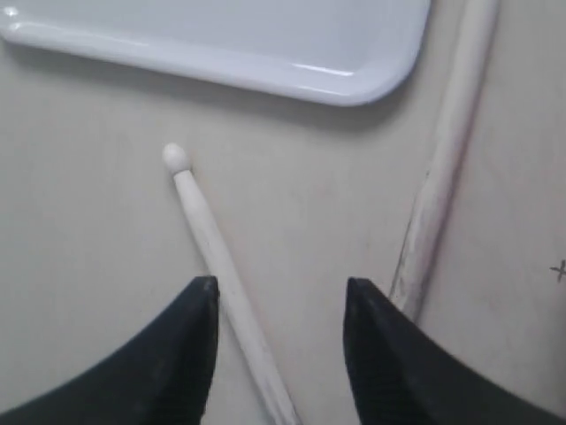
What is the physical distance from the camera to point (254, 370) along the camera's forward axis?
0.794 ft

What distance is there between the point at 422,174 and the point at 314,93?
0.067 meters

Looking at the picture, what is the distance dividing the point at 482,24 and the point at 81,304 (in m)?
0.273

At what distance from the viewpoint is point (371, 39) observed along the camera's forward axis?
21.4cm

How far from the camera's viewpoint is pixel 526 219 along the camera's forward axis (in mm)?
198

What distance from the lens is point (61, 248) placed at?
11.04 inches

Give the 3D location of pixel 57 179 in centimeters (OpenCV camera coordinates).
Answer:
(-14.2, -0.9, 27.8)

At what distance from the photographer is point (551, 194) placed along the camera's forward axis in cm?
19.5

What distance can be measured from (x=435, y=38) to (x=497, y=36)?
2.6 centimetres

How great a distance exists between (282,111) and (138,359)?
173 mm

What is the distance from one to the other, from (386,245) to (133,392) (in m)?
0.169

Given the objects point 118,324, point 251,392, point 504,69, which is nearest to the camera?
point 504,69

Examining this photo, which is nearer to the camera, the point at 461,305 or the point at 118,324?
the point at 461,305

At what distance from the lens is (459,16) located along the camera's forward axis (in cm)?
20.3

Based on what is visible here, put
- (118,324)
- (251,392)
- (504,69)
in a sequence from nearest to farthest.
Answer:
(504,69) → (251,392) → (118,324)

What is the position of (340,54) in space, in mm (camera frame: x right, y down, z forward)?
(30, -70, 220)

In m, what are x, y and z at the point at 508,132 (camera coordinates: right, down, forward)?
(0.103, -0.027, 0.199)

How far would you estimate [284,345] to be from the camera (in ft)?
0.777

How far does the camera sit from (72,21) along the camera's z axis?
0.867 feet

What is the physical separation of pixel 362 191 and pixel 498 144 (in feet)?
0.213

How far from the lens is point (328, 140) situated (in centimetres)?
22.4

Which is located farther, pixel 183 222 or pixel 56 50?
pixel 56 50

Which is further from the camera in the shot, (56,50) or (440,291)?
(56,50)
